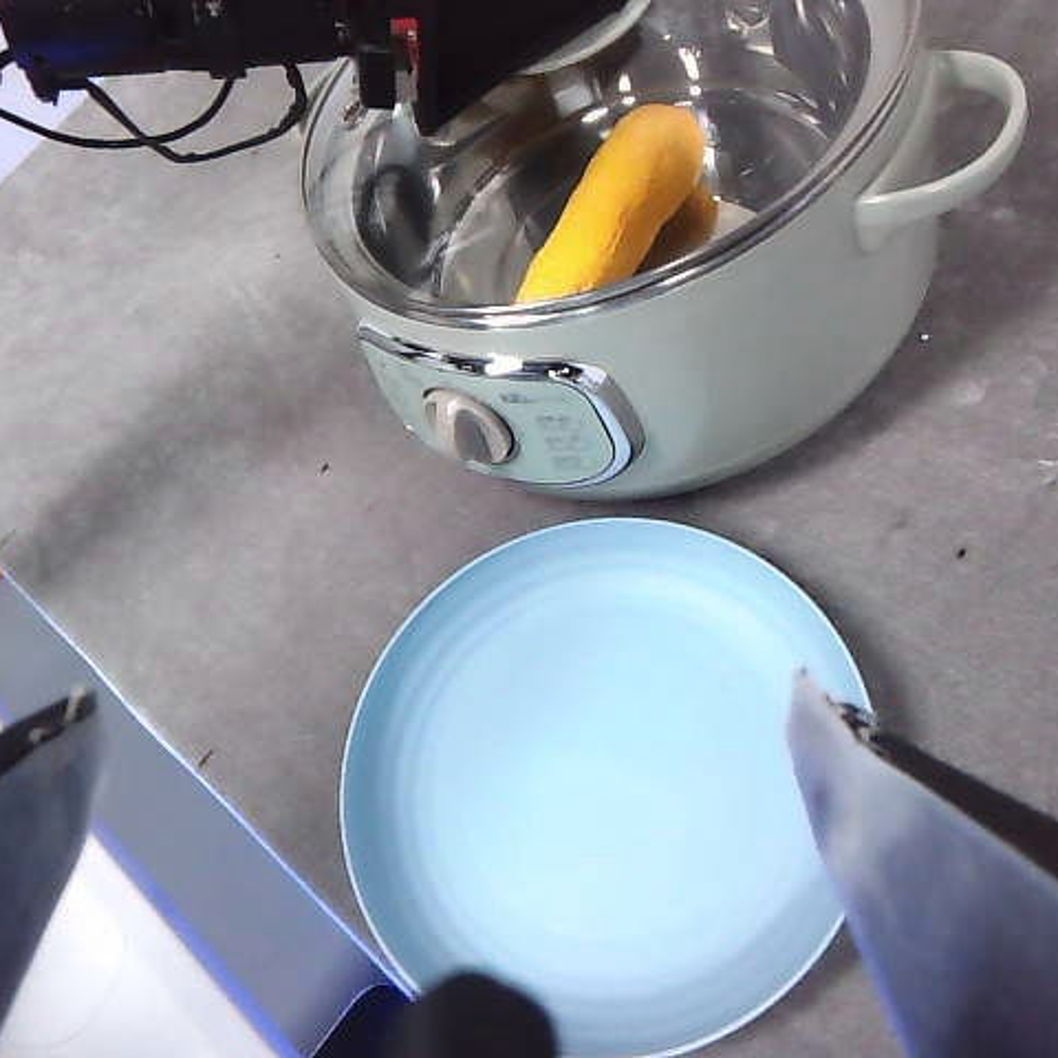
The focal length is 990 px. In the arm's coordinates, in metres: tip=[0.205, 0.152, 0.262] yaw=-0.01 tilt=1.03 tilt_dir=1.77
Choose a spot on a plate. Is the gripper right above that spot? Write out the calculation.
Plate: pixel (574, 816)
Spot straight below the gripper: (693, 1021)
Error right in the image: about -0.036 m
Error up in the image: about 0.073 m
Image right, in the arm's axes = (cos(yaw), sin(yaw)) = (cos(-0.01), sin(-0.01)) = (1.000, -0.010)
Image up, in the arm's axes = (-sin(yaw), cos(yaw)) = (0.010, 1.000)
Move = error right * image right + error up * image up = -0.036 * (1.000, -0.010) + 0.073 * (0.010, 1.000) = (-0.035, 0.073) m
Goal = tip + move = (0.205, 0.152) + (-0.035, 0.073) = (0.170, 0.225) m
Distance to move = sqrt((-0.035)^2 + 0.073^2) = 0.081 m
Lined up (within 0.02 m)? 0.081 >= 0.02, so no
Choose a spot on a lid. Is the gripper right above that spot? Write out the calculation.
Lid: pixel (430, 225)
Spot straight below the gripper: (693, 1021)
Error right in the image: about -0.070 m
Error up in the image: about 0.337 m
Image right, in the arm's axes = (cos(yaw), sin(yaw)) = (cos(-0.01), sin(-0.01)) = (1.000, -0.010)
Image up, in the arm's axes = (-sin(yaw), cos(yaw)) = (0.010, 1.000)
Move = error right * image right + error up * image up = -0.070 * (1.000, -0.010) + 0.337 * (0.010, 1.000) = (-0.067, 0.338) m
Goal = tip + move = (0.205, 0.152) + (-0.067, 0.338) = (0.138, 0.490) m
Distance to move = sqrt((-0.067)^2 + 0.338^2) = 0.345 m
Lined up (within 0.02 m)? 0.345 >= 0.02, so no
